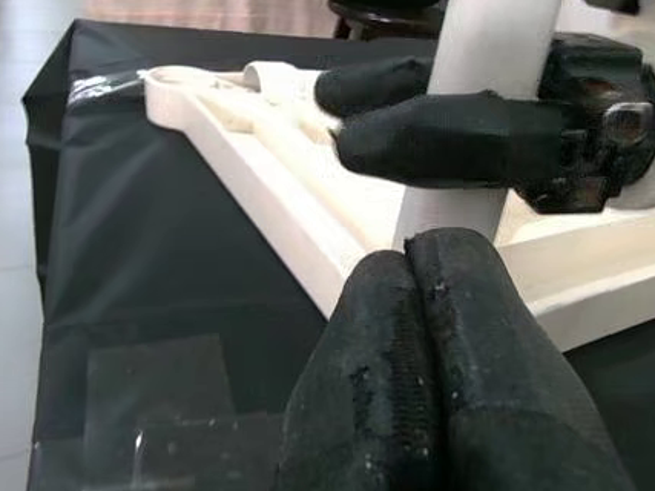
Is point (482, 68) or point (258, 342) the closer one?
point (482, 68)

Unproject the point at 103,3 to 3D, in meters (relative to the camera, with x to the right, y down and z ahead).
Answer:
(-0.379, -0.410, 1.052)

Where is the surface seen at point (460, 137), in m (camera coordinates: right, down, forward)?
(0.033, -0.027, 0.151)

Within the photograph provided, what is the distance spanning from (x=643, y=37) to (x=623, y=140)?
38 mm

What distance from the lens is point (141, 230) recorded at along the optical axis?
34.0 cm

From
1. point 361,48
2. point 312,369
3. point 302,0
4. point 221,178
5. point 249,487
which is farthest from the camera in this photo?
point 302,0

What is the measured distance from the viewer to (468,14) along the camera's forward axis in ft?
0.516

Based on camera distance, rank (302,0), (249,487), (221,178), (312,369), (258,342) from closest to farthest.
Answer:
(312,369)
(249,487)
(258,342)
(221,178)
(302,0)

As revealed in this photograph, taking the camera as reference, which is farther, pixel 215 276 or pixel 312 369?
pixel 215 276

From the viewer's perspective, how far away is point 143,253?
32.2cm

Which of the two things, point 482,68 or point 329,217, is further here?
point 329,217

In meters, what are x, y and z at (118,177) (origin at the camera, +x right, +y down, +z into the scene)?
(-0.127, -0.042, 0.388)

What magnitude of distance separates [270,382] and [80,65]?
1.267ft

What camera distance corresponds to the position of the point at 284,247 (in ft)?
1.024

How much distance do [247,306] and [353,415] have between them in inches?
9.39

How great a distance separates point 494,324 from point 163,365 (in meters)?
0.212

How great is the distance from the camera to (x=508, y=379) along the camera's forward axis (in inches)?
2.45

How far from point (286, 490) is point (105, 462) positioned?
0.177 metres

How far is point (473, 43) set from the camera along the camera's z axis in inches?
6.29

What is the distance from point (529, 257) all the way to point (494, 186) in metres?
0.118

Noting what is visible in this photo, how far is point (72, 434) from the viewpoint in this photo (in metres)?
0.226

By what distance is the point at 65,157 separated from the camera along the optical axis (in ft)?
1.320

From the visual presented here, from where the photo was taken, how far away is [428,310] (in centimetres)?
7.4
